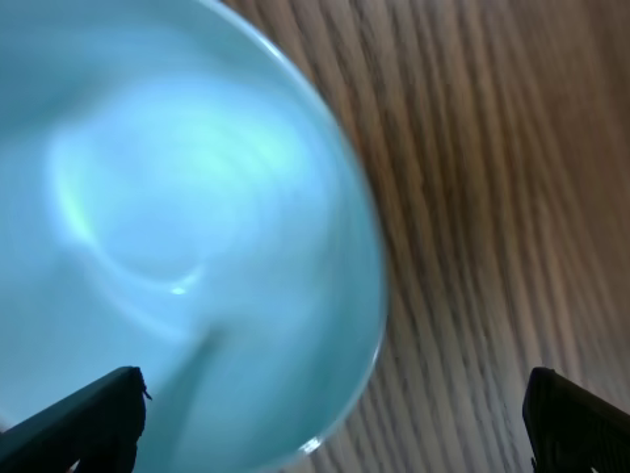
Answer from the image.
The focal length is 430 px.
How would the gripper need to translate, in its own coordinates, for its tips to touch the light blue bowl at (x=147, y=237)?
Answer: left: 0.061 metres; up: 0.011 metres; forward: 0.054 metres
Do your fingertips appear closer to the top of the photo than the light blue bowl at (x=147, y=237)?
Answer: no
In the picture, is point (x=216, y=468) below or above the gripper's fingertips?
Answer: below
